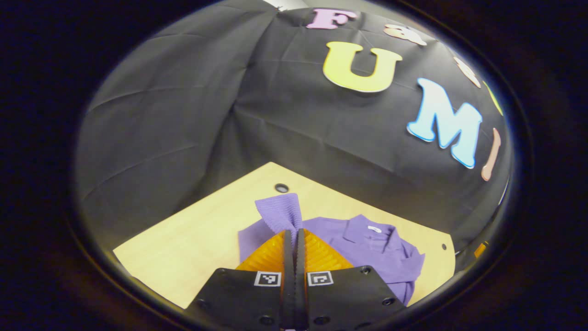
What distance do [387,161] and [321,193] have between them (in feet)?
1.045

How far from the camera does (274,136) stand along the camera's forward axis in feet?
2.569

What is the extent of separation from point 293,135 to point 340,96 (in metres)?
0.322

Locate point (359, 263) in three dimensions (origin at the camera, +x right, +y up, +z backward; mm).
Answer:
(160, -263, -261)

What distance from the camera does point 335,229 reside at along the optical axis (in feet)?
1.270

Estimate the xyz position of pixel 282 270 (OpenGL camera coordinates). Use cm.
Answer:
(-0.7, -7.4, -7.2)

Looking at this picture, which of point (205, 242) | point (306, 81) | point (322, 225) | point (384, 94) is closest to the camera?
point (205, 242)

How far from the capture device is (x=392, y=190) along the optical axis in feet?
1.751

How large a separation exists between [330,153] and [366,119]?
0.242 meters

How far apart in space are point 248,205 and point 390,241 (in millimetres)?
487

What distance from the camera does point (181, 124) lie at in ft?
1.991

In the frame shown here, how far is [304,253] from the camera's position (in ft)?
0.308

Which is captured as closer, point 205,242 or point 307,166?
point 205,242

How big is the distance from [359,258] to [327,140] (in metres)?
0.543

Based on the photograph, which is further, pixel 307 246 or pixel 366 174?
pixel 366 174

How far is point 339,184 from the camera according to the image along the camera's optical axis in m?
0.660

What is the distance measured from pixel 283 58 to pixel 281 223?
92.7 cm

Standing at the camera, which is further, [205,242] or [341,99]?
[341,99]

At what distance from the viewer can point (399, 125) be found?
1.515 feet

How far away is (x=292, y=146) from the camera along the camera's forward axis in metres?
0.744

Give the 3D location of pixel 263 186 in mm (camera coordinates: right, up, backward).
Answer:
(-111, -77, -527)

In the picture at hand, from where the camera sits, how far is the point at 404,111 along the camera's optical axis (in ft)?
1.424

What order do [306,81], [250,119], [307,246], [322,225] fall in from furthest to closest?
[250,119] > [306,81] > [322,225] > [307,246]
